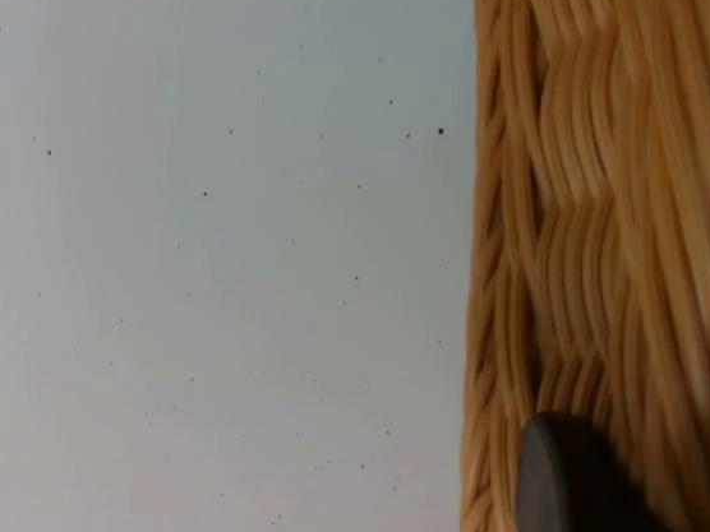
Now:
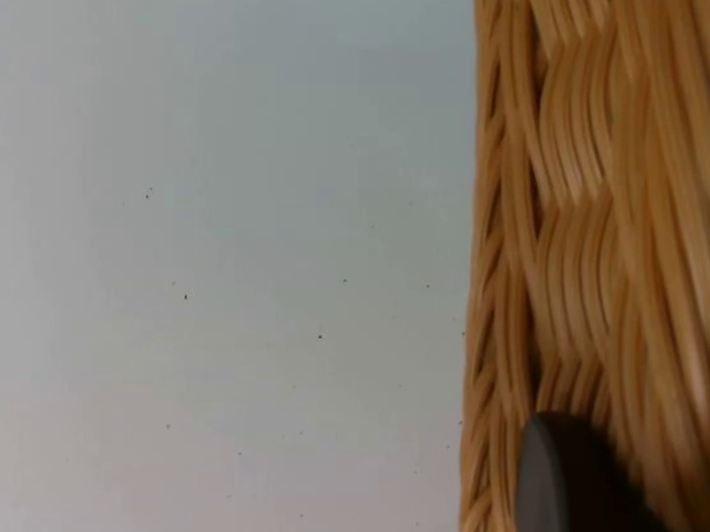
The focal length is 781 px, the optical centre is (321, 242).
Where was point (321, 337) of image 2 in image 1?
[203, 196]
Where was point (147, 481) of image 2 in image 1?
[17, 355]
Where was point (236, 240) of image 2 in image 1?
[102, 92]
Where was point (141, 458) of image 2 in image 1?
[8, 331]
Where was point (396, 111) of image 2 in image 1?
out of view
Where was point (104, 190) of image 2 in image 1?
out of view
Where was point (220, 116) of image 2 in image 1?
out of view
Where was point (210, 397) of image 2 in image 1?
[82, 264]
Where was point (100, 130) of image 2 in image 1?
out of view
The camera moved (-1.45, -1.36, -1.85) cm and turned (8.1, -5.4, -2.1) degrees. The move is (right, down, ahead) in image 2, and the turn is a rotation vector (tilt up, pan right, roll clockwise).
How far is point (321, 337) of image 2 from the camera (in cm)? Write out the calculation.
In image 1: (203, 196)
Lens distortion: small
Without the rotation = (203, 196) rotated by (-8.1, 5.4, 2.1) degrees = (277, 304)
Shift in x = 277 - 321 = -44 px
Pixels from centre = 277 - 321 = -44 px
Depth = (focal length · move right - pixels from centre · move ahead) / shift = (781 · (-1.45) - (-44) · (-1.85)) / (-44) = (-1132.45 - 81.4) / (-44) = -1213.85 / (-44) = 27.6 cm
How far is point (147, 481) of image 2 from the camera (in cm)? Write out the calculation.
In image 1: (17, 355)
Lens distortion: small
Without the rotation = (17, 355) rotated by (-8.1, 5.4, 2.1) degrees = (86, 455)
Shift in x = 86 - 147 = -61 px
Pixels from centre = 86 - 321 = -235 px
Depth = (focal length · move right - pixels from centre · move ahead) / shift = (781 · (-1.45) - (-235) · (-1.85)) / (-61) = (-1132.45 - 434.75) / (-61) = -1567.2 / (-61) = 25.7 cm
